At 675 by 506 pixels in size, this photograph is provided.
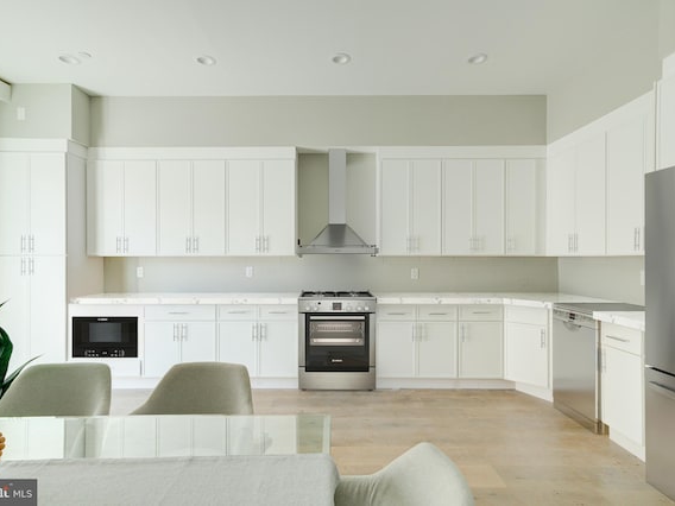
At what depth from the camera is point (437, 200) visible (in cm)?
465

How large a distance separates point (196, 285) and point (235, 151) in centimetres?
164

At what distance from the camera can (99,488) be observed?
116cm

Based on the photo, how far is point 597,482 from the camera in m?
2.59

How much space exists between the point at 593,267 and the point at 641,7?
2.31 m

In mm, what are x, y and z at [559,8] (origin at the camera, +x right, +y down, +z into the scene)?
(1617, -1783, 3062)

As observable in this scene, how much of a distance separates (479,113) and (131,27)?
11.6ft

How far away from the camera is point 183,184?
15.2 ft

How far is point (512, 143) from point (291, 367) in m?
3.47

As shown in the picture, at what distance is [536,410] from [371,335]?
1664 millimetres

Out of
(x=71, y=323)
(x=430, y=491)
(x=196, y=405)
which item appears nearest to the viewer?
(x=430, y=491)

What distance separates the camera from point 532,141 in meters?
4.70

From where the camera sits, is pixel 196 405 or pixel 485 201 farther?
pixel 485 201

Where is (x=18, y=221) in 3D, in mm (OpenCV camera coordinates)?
(-3270, -323, 4266)

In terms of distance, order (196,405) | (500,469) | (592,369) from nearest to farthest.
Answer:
(196,405) < (500,469) < (592,369)

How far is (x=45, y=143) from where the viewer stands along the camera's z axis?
429cm

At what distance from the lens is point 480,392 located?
14.3 feet

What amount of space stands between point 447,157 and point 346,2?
218 centimetres

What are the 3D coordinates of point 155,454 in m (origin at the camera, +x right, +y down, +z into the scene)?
(-0.61, 0.68, 1.40)

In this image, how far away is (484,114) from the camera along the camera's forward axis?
4.72 m

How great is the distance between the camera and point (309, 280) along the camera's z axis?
499 cm

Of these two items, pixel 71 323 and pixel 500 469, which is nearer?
pixel 500 469

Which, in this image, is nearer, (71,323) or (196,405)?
(196,405)
